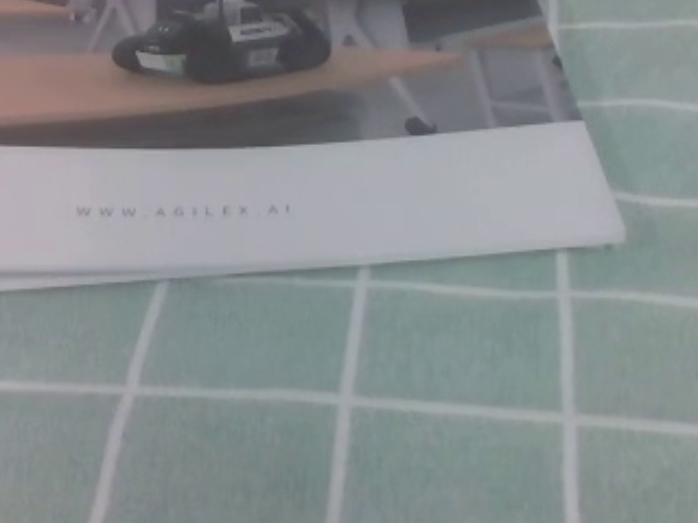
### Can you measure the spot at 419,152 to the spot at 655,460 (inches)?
4.4 in

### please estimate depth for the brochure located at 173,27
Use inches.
15.4 in

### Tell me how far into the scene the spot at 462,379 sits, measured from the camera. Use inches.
11.6 in

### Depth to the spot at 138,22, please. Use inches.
15.5 in

